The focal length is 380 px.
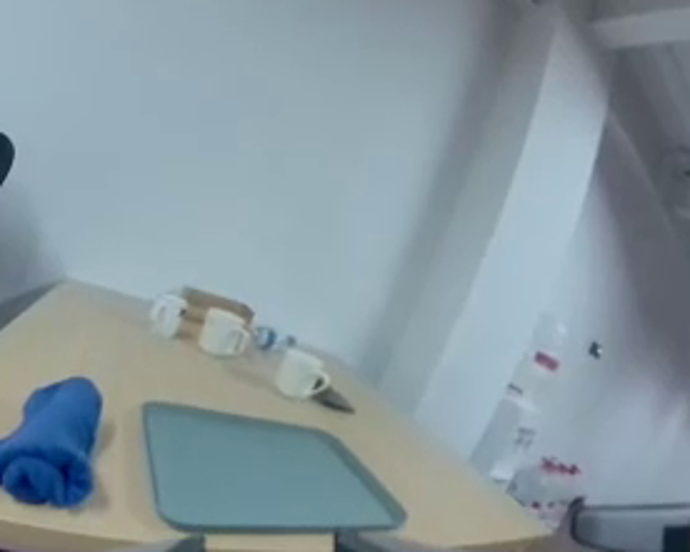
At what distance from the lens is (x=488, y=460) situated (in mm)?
1663

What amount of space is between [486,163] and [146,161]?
1249 mm

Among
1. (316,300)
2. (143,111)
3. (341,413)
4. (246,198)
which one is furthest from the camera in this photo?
(316,300)

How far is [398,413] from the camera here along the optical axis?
987 mm

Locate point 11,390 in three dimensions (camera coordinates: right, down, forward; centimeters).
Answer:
(-38.9, 12.3, 31.5)

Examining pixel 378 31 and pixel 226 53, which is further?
pixel 378 31

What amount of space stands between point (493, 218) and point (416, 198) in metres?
0.29

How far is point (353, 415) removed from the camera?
81.6cm

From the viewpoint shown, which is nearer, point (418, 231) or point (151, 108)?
point (151, 108)

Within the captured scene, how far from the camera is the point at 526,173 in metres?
1.44

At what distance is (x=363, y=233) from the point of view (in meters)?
1.40

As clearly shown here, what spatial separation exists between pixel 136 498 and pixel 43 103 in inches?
43.72

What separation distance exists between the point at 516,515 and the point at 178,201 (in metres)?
1.16

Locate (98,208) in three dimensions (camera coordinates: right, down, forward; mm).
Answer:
(-694, -225, 946)

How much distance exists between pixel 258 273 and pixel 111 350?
67.4cm

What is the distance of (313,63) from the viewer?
121.2 centimetres

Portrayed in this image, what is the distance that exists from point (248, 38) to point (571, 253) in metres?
1.96

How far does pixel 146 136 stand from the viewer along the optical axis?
0.99 m

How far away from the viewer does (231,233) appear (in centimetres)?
116.1

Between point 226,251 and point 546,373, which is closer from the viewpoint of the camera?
point 226,251

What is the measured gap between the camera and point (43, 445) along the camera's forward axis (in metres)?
0.21

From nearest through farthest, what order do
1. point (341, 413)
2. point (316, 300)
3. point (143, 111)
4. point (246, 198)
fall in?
point (341, 413), point (143, 111), point (246, 198), point (316, 300)

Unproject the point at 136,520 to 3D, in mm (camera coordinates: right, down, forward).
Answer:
(-172, 208, 241)
